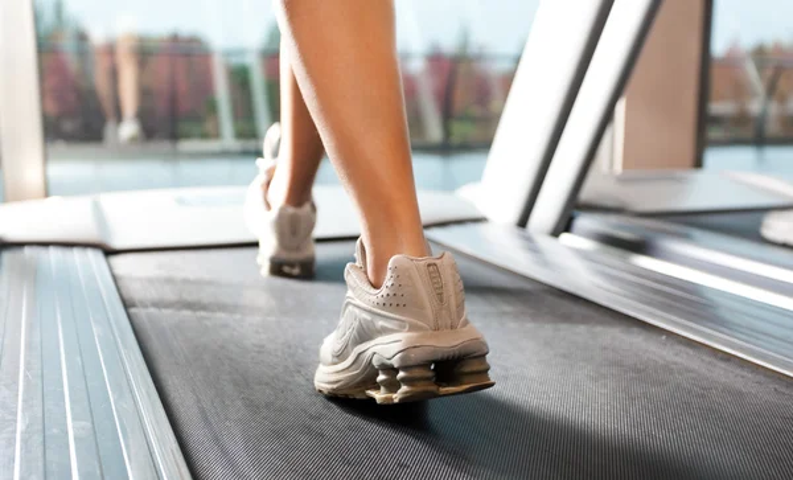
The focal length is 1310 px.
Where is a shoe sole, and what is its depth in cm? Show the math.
Location: (410, 368)
Edge pixels: (315, 381), (485, 357)
Size in pixels = sqrt((485 - 315)**2 + (381 - 357)**2) = 172 px
Real size ~ 14.7 cm
Depth = focal length * real size / size in pixels = 1310 * 14.7 / 172 = 112.0 cm
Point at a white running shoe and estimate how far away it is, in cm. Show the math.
Location: (403, 335)
Edge pixels: (320, 361), (465, 315)
Size in pixels = sqrt((465 - 320)**2 + (361 - 315)**2) = 152 px
Real size ~ 13.2 cm
Depth = focal length * real size / size in pixels = 1310 * 13.2 / 152 = 113.8 cm
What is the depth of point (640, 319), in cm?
158.1
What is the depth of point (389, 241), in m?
1.170
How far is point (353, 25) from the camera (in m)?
1.155
